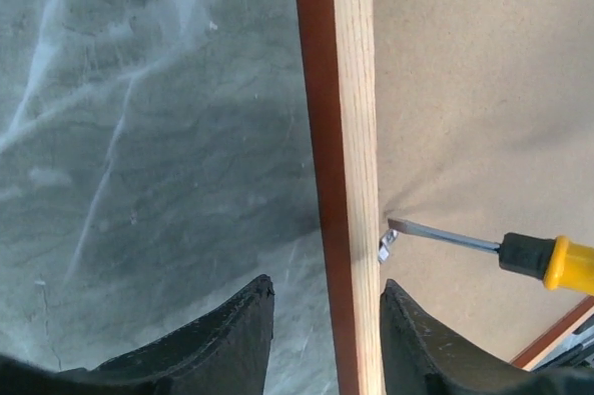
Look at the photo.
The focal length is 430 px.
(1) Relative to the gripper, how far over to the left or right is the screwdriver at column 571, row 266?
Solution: 0.078 m to the right
